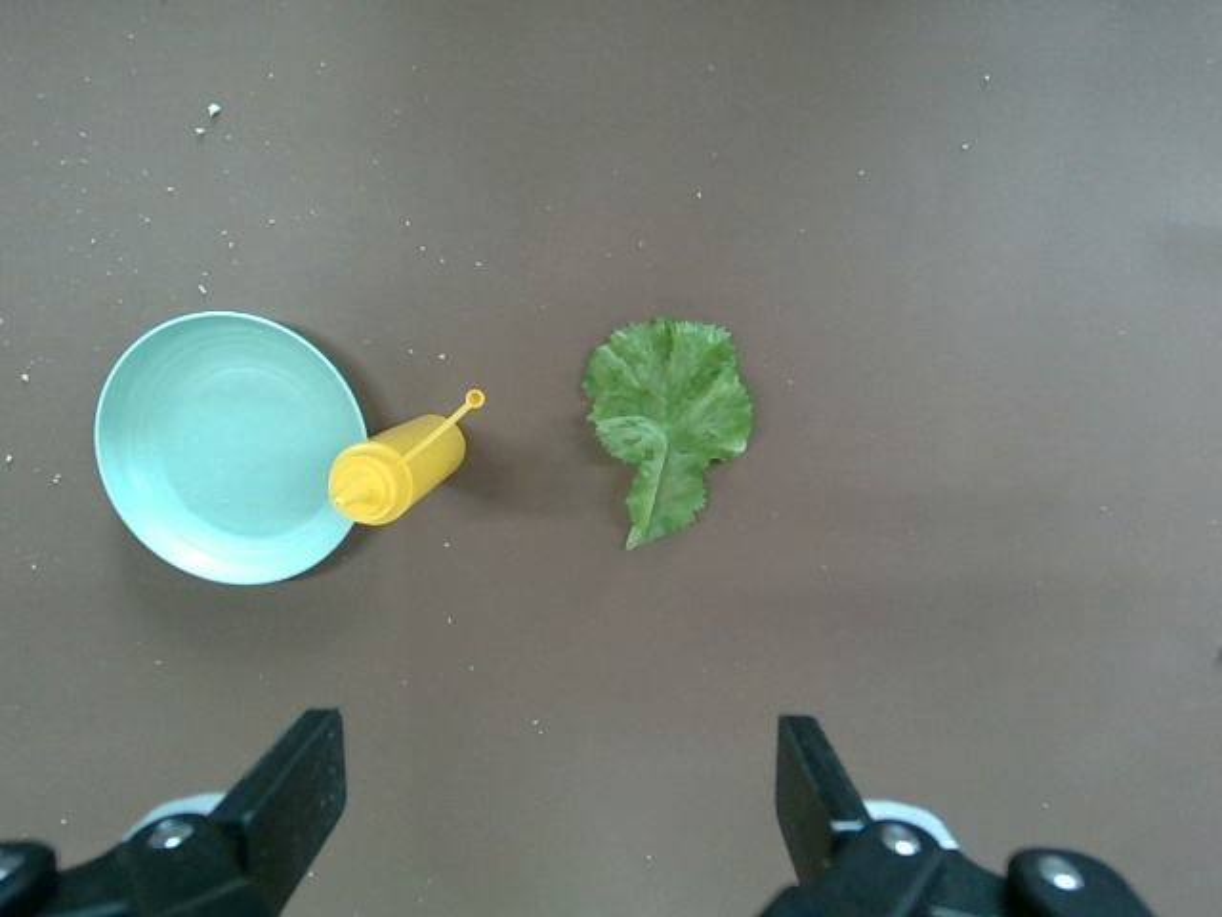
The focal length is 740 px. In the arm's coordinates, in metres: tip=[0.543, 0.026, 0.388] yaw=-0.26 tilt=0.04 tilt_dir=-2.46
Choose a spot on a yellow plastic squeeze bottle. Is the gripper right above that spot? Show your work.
Yellow plastic squeeze bottle: pixel (384, 472)
Spot straight below the gripper: (608, 464)
Gap right in the image ≈ -0.117 m
Gap up in the image ≈ 0.020 m
Image right, in the arm's axes = (cos(yaw), sin(yaw)) = (cos(-0.26), sin(-0.26)) = (0.966, -0.257)
Image up, in the arm's axes = (-sin(yaw), cos(yaw)) = (0.257, 0.966)
Move = gap right * image right + gap up * image up = -0.117 * (0.966, -0.257) + 0.020 * (0.257, 0.966) = (-0.108, 0.049) m
New position = tip + move = (0.543, 0.026) + (-0.108, 0.049) = (0.435, 0.075) m
Distance to move = sqrt((-0.108)^2 + 0.049^2) = 0.119 m
Lined up (within 0.02 m)? 0.119 >= 0.02, so no
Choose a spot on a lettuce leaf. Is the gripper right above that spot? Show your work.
Lettuce leaf: pixel (669, 396)
Spot straight below the gripper: (608, 464)
Gap right in the image ≈ 0.043 m
Gap up in the image ≈ 0.051 m
Image right, in the arm's axes = (cos(yaw), sin(yaw)) = (cos(-0.26), sin(-0.26)) = (0.966, -0.257)
Image up, in the arm's axes = (-sin(yaw), cos(yaw)) = (0.257, 0.966)
Move = gap right * image right + gap up * image up = 0.043 * (0.966, -0.257) + 0.051 * (0.257, 0.966) = (0.055, 0.038) m
New position = tip + move = (0.543, 0.026) + (0.055, 0.038) = (0.598, 0.064) m
Distance to move = sqrt(0.055^2 + 0.038^2) = 0.067 m
Lined up (within 0.02 m)? 0.067 >= 0.02, so no
